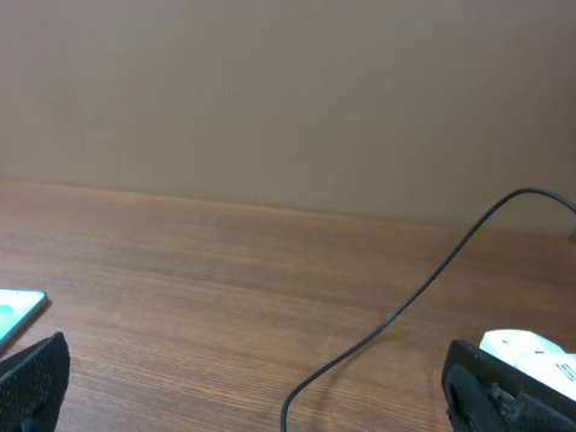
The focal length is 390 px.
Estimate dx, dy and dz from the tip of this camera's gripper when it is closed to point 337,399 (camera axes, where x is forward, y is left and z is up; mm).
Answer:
(214, -46, -109)

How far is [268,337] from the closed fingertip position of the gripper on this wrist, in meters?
0.28

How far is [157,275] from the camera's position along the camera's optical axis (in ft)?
1.48

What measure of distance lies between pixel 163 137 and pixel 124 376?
1.382ft

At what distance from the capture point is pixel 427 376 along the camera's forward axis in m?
0.34

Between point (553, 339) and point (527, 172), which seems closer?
point (553, 339)

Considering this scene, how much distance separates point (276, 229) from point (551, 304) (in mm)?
336

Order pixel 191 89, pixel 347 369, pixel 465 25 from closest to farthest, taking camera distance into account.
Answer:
pixel 347 369
pixel 465 25
pixel 191 89

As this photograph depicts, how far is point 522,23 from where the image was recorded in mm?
494

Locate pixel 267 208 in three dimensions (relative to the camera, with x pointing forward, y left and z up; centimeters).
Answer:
(63.8, 3.5, 1.3)

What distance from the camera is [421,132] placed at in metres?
0.57

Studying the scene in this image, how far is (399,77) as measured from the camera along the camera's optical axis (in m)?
0.54

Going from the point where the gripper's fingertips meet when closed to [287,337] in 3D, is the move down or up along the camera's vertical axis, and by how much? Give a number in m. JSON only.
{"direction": "down", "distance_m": 0.080}

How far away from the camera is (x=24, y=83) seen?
0.63 meters

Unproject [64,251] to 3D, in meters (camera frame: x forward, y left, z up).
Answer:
(0.488, 0.294, -0.047)

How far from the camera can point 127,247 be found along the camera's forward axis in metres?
0.51

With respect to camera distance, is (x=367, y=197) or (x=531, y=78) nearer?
(x=531, y=78)

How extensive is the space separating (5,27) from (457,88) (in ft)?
2.31

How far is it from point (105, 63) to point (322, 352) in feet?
1.79

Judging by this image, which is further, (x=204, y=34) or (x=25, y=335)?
(x=204, y=34)

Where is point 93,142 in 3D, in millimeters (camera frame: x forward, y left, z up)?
(658, 344, 130)

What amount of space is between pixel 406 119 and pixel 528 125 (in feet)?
0.51

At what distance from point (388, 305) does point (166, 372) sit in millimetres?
233

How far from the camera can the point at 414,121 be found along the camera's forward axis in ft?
1.84

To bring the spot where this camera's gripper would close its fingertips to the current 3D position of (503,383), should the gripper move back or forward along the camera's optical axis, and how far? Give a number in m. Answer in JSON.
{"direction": "back", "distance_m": 0.018}

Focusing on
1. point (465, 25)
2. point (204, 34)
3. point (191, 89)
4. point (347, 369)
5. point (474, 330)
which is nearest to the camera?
point (347, 369)

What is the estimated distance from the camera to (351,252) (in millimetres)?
518
